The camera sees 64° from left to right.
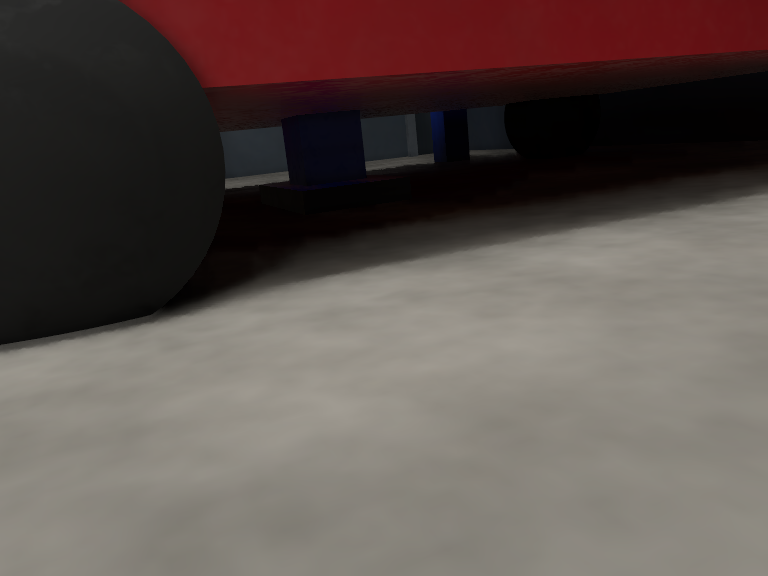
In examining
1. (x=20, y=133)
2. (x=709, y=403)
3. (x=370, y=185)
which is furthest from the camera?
(x=370, y=185)

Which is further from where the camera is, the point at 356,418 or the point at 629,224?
the point at 629,224

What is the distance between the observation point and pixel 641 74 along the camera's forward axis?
4.737ft

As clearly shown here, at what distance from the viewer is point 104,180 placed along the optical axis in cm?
64.6

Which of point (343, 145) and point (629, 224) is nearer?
point (629, 224)

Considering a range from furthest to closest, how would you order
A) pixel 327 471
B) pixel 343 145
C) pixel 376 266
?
pixel 343 145
pixel 376 266
pixel 327 471

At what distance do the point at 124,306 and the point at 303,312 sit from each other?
209mm

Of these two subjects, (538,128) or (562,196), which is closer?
(562,196)

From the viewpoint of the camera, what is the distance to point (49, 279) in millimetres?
642

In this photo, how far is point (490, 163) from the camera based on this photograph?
9.141 ft

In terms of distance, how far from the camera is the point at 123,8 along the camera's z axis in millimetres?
657

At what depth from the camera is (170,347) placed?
23.44 inches

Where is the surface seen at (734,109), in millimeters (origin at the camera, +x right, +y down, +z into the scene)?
(1437, -732, 2537)

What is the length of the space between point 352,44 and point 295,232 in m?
0.554

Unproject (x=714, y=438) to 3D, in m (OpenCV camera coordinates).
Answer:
(0.179, 0.081, 0.335)

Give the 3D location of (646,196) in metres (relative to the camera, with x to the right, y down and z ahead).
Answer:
(0.534, -0.186, 1.260)

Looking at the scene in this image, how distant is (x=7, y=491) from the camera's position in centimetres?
35.8

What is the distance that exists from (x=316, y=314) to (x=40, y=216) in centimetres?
29.6

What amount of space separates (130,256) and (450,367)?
1.295ft

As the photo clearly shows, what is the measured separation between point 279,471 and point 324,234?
884 millimetres

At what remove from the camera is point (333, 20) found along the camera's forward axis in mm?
759

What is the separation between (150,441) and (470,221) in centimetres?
86.6

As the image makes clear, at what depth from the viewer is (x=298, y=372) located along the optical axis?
49.5cm
